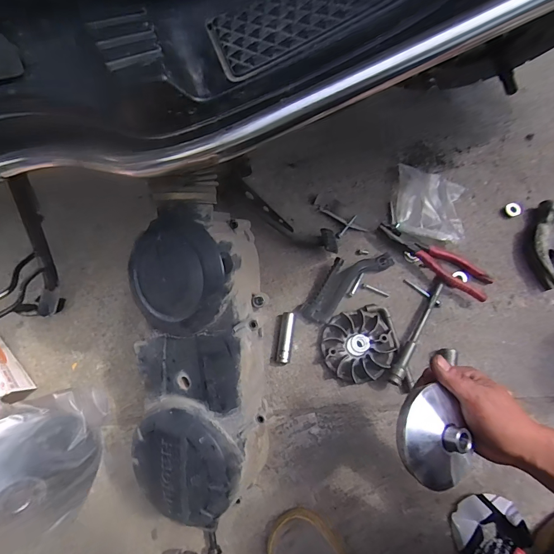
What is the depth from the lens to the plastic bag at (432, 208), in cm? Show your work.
Edge pixels: (413, 167), (414, 236)
True size parallel to the image plane: about 11.7 cm
Size in the image = sqrt((414 - 413)^2 + (236 - 167)^2) = 69 px
Focal length: about 370 px
Depth = focal length * true size / size in the image = 370 * 11.7 / 69 = 62.7 cm
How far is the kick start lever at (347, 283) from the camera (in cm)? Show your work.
Edge pixels: (308, 321), (387, 253)
True size parallel to the image plane: about 17.0 cm
Size in the image = sqrt((387 - 308)^2 + (321 - 253)^2) = 104 px
Depth = focal length * true size / size in the image = 370 * 17.0 / 104 = 60.5 cm
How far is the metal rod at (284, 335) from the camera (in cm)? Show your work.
Edge pixels: (288, 312), (281, 365)
True size parallel to the image plane: about 8.5 cm
Size in the image = sqrt((288 - 281)^2 + (365 - 312)^2) = 53 px
Depth = focal length * true size / size in the image = 370 * 8.5 / 53 = 59.3 cm
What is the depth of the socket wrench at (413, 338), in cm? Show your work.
Edge pixels: (440, 280), (393, 384)
True size parallel to the image plane: about 18.0 cm
Size in the image = sqrt((440 - 393)^2 + (384 - 280)^2) = 114 px
Depth = focal length * true size / size in the image = 370 * 18.0 / 114 = 58.4 cm
